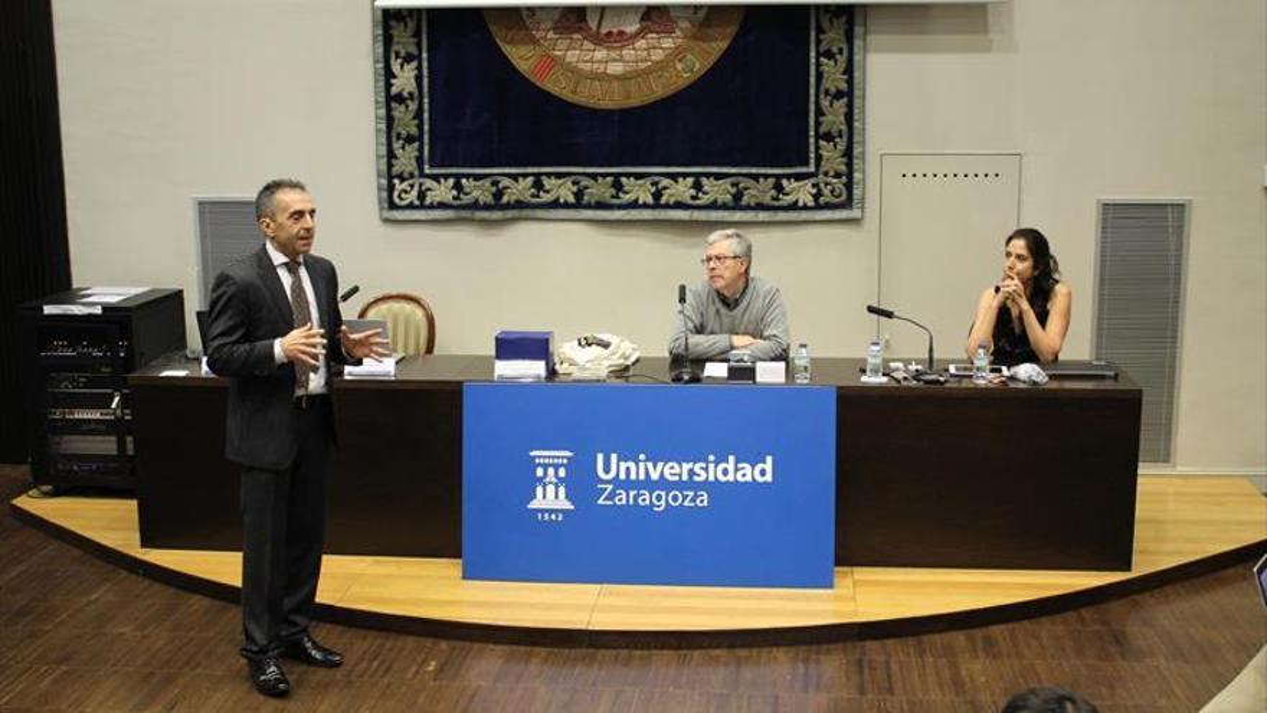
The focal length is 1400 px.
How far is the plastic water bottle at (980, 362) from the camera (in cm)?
524.2
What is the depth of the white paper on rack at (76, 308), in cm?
644.5
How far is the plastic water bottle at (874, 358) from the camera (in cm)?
521.9
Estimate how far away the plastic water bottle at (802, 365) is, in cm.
521.5
